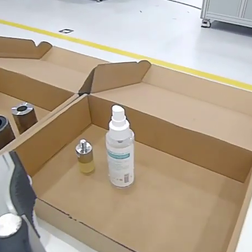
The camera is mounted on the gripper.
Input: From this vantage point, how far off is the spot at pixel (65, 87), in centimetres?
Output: ~52.8 centimetres
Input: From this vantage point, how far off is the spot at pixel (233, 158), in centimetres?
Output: ~39.6 centimetres
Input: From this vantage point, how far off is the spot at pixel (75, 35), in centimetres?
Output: ~252.1 centimetres
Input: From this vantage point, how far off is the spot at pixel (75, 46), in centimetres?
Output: ~230.3 centimetres
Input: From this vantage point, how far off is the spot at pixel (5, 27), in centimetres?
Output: ~268.3 centimetres
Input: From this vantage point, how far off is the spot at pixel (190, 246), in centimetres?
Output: ~33.3 centimetres
